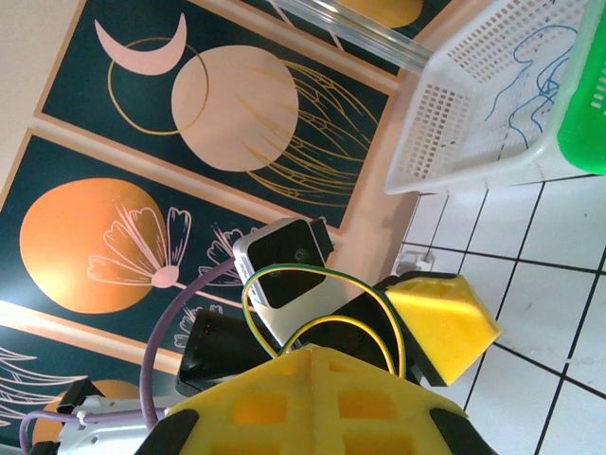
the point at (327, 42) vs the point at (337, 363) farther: the point at (327, 42)
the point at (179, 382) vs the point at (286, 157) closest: the point at (179, 382)
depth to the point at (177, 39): 718 millimeters
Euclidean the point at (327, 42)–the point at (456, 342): 745 millimeters
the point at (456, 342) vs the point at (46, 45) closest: the point at (456, 342)
